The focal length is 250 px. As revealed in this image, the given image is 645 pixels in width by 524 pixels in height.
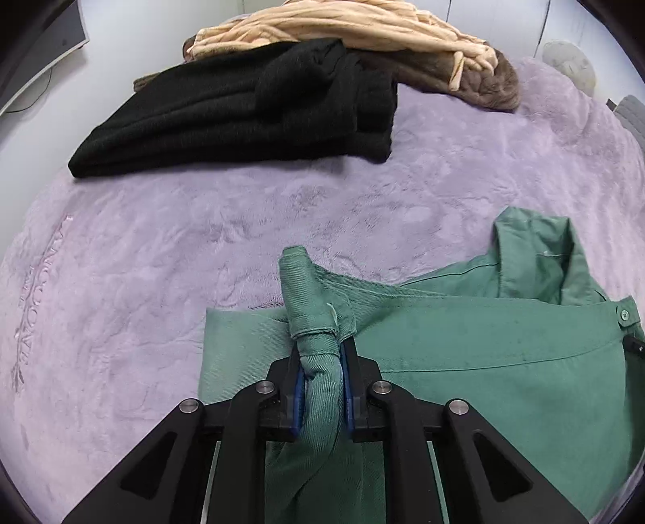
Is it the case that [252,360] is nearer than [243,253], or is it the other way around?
[252,360]

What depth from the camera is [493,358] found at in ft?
0.388

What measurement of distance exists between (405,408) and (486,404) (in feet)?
0.276

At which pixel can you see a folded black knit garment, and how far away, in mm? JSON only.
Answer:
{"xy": [241, 117], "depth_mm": 183}

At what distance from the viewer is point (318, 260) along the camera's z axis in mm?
166

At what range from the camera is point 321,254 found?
0.169 m

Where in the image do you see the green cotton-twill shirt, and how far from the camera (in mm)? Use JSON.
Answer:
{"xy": [483, 362], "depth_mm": 117}

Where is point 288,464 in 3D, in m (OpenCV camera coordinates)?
(-0.015, 0.083, 0.085)

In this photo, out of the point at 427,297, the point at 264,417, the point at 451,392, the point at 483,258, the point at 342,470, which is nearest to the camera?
the point at 264,417

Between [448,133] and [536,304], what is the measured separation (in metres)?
0.242

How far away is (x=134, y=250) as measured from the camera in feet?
0.549

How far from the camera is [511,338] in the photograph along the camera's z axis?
0.125m

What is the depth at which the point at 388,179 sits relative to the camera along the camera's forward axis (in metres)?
0.206

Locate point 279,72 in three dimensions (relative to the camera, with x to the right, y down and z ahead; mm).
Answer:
(-37, -170, 156)

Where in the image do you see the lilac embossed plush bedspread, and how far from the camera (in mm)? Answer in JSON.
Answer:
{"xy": [161, 262], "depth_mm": 162}

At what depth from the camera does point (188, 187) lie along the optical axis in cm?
19.9

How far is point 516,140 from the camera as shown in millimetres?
288

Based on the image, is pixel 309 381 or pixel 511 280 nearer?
pixel 309 381

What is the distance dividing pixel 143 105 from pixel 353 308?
40.7 centimetres

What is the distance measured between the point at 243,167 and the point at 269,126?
0.155 feet

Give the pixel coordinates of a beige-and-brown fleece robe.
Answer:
(363, 36)
